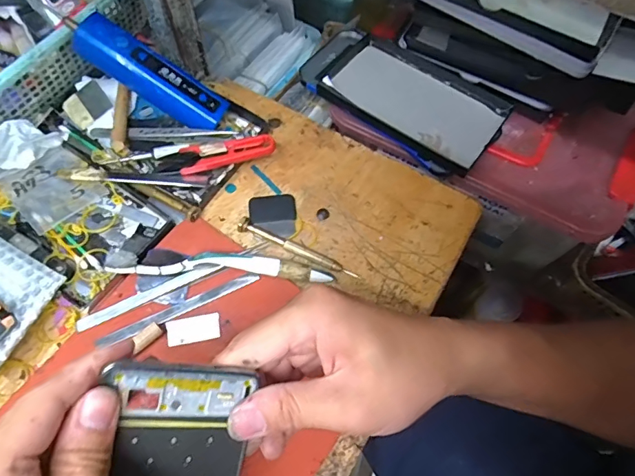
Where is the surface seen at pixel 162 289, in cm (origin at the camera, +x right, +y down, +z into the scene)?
(-11.9, 3.9, 35.1)

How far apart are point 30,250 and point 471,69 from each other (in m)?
0.42

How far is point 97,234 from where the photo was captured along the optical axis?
0.37 m

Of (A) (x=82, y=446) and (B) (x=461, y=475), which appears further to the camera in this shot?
(B) (x=461, y=475)

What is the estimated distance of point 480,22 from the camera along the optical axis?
1.293 ft

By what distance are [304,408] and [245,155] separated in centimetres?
23.1

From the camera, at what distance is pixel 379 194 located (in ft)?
1.31

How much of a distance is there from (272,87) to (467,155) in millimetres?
265

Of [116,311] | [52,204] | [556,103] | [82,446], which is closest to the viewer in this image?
[82,446]

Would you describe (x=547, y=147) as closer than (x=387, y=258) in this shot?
No

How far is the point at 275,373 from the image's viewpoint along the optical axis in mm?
267

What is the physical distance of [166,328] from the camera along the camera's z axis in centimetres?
34.4

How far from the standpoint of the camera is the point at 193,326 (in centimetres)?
34.4

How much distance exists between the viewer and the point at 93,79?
0.42m

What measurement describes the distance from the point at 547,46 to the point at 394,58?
0.15 m

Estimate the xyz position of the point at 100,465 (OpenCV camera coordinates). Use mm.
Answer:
(-90, 95, 191)

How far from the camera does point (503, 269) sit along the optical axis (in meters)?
0.56

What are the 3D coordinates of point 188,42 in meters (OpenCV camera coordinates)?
(-0.113, -0.172, 0.402)

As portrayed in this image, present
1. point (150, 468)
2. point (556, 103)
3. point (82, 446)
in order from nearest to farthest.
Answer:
point (82, 446), point (150, 468), point (556, 103)

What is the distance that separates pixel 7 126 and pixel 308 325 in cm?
32.1

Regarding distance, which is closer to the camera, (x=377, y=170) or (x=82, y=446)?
(x=82, y=446)

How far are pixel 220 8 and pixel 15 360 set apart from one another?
45.4 cm

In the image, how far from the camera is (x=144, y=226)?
379 millimetres
